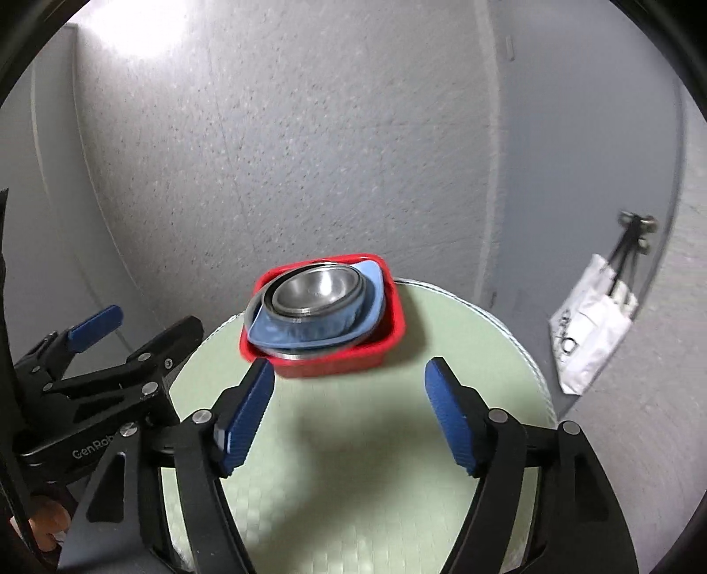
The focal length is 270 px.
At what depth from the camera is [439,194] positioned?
1.116 metres

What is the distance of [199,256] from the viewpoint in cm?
110.9

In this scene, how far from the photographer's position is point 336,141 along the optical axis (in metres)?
0.921

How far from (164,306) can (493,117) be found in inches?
73.41

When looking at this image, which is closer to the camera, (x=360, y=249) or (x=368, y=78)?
(x=368, y=78)

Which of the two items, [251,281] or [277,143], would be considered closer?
[277,143]

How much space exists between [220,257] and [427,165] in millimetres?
986

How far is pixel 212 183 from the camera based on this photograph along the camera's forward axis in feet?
3.043

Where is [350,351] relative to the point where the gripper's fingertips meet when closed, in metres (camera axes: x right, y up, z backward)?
(0.000, -0.039, -0.209)

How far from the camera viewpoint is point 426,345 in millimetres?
407

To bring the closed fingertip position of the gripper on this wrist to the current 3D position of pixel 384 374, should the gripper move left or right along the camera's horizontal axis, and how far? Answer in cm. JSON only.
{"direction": "right", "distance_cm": 5.0}

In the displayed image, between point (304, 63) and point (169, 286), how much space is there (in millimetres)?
1175

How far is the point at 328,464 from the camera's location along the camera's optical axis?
0.942ft

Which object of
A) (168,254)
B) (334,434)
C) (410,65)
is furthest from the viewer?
(168,254)

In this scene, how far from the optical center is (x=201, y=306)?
1.269 meters

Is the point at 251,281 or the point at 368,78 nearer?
the point at 368,78

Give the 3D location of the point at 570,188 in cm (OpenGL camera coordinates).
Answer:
(79.5, 37.1, -68.7)

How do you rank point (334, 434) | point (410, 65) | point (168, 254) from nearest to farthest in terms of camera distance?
point (334, 434), point (410, 65), point (168, 254)

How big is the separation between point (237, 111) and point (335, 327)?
91.2 centimetres

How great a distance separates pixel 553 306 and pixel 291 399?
1110 mm

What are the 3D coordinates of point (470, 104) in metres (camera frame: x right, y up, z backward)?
(0.510, 0.785, -0.865)

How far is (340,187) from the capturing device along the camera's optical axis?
1039 mm

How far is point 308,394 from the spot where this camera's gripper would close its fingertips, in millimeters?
270

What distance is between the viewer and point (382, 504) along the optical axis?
241 mm

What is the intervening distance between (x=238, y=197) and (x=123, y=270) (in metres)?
0.765

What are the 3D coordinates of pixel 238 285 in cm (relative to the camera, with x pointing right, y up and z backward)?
(-52.7, 2.7, -124.0)

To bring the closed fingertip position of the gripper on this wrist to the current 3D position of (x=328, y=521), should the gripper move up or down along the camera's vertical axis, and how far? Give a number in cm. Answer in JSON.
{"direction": "down", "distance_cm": 22.6}
